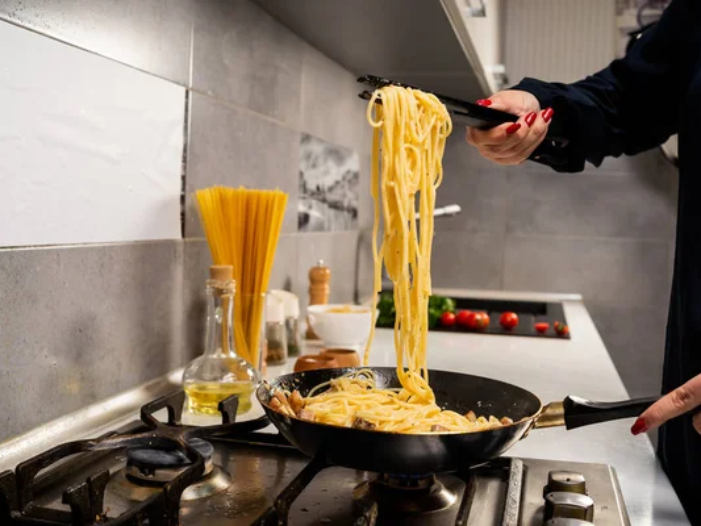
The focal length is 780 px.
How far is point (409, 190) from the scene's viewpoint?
3.49 ft

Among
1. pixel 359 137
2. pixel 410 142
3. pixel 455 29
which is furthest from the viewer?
pixel 359 137

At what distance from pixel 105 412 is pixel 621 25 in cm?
305

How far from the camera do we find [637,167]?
347 cm

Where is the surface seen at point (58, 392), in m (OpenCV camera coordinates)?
(-0.41, 0.18, 1.10)

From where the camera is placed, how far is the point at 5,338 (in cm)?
98

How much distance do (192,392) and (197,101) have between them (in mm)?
565

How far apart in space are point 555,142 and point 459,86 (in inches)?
52.3

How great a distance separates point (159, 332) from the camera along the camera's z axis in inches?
54.1

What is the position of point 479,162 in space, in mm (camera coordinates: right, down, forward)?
(592, -462, 3564)

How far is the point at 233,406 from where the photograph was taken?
3.60ft

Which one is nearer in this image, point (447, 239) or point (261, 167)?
point (261, 167)

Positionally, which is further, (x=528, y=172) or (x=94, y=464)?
(x=528, y=172)

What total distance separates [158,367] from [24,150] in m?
0.51

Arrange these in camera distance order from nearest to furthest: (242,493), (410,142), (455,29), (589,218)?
(242,493)
(410,142)
(455,29)
(589,218)

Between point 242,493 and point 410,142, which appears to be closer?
point 242,493

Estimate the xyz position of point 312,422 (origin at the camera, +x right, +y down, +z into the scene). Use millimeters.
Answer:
(-40, 168, 821)

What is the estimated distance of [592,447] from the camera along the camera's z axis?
118cm

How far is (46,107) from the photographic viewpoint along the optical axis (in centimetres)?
103

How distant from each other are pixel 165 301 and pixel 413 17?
83 centimetres

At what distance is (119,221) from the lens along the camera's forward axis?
1.21m

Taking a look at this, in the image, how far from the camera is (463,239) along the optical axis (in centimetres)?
362

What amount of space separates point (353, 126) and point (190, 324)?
4.32ft
